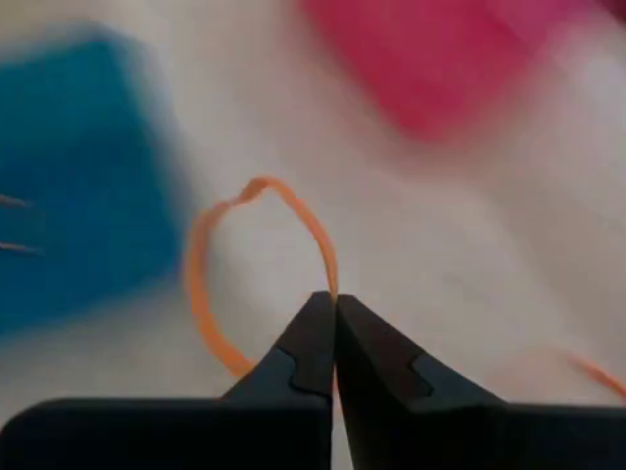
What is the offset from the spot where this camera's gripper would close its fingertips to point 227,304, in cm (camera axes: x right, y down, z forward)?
(-5.4, 1.9, 12.1)

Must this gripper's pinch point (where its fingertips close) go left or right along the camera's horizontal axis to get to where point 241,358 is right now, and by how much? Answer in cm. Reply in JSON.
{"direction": "left", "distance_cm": 4.4}

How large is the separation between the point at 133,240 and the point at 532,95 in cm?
26.2

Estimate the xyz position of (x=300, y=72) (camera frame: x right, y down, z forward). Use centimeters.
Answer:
(-0.8, -10.7, 27.9)

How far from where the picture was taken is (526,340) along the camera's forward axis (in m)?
0.224

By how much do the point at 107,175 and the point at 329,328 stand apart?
22.1 cm

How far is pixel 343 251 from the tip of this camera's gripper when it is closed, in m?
0.132

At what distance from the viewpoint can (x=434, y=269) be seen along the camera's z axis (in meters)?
0.236

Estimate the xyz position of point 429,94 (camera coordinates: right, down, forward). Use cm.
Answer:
(7.4, -8.9, 27.2)

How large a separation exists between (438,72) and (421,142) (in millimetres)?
54

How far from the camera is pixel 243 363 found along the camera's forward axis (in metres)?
0.220

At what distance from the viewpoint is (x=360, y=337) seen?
80 mm

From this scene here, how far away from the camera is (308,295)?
23.2cm

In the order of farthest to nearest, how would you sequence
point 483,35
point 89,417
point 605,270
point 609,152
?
point 483,35 > point 609,152 > point 605,270 > point 89,417

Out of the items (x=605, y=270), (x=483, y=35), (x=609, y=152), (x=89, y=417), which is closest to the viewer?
(x=89, y=417)

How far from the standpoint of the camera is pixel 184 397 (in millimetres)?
215

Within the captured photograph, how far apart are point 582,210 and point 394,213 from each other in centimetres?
10.8

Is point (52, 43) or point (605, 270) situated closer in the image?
point (52, 43)

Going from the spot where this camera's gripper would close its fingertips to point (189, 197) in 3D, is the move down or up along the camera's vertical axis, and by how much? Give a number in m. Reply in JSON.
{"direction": "up", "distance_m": 0.041}

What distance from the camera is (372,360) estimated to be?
71mm

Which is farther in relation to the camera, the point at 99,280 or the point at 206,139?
the point at 206,139

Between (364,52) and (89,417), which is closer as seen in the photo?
(89,417)

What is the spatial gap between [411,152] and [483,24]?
111 millimetres

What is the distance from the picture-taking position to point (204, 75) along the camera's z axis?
27.9cm

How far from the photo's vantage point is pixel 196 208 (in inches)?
9.78

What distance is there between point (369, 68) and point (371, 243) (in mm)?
107

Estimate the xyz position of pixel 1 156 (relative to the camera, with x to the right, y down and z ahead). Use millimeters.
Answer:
(-188, -48, 247)
